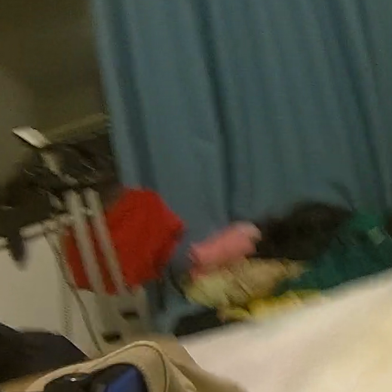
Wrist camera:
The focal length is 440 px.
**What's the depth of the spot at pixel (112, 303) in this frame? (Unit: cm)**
Around 129.0 cm.

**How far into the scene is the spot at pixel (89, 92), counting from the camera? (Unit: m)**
Around 1.786 m.

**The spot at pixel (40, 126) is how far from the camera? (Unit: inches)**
Roughly 70.8 in.

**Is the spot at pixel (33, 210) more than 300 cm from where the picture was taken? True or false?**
False

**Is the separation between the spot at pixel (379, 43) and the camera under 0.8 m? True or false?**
False

